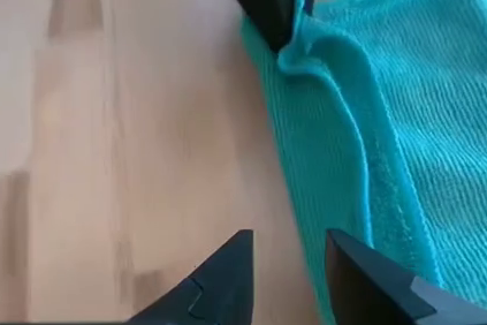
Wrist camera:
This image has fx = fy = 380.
Say how the jaws should travel, in their own frame, to arrive at the teal towel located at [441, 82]. Report lengths in cm. right: 6.8 cm, then up: 4.0 cm, then forward: 6.6 cm
